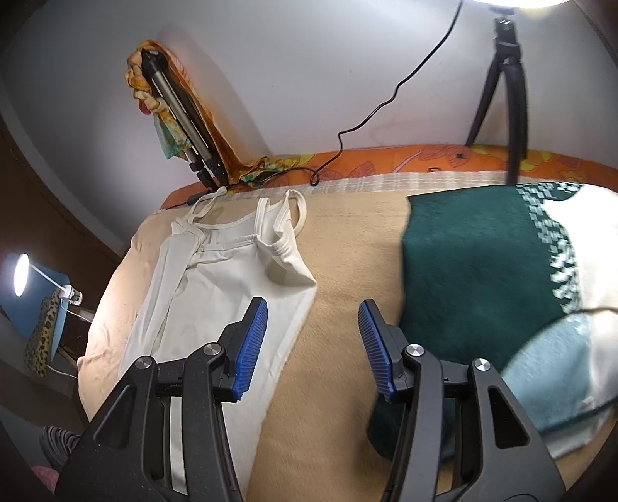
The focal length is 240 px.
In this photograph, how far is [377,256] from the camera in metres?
0.217

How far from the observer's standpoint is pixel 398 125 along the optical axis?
0.949 feet

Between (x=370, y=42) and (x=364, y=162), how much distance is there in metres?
0.169

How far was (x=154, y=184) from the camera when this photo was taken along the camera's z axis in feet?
1.934

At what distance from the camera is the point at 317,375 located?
17.2cm

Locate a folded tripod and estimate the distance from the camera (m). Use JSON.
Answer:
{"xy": [182, 124], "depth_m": 0.314}

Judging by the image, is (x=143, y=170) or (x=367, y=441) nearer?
(x=367, y=441)

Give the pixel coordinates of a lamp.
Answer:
(23, 274)

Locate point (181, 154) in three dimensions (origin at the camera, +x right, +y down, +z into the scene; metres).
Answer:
(-0.244, -0.166, 0.376)

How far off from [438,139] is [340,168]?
0.153 meters

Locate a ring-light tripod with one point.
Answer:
[514,96]

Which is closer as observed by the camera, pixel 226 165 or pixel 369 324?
pixel 369 324

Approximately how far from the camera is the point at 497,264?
11.0 cm

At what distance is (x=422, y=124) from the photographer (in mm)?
274

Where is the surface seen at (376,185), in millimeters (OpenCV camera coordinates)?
(79, -70, 277)

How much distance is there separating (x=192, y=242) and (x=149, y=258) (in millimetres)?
156

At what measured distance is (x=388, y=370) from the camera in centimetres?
6.8

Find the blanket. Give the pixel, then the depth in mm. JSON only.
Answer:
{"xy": [348, 251], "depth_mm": 234}

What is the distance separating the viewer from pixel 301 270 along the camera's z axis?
21.0 centimetres

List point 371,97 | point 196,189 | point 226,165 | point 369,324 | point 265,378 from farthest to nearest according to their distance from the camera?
point 196,189 → point 226,165 → point 371,97 → point 265,378 → point 369,324

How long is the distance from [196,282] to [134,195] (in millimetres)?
682
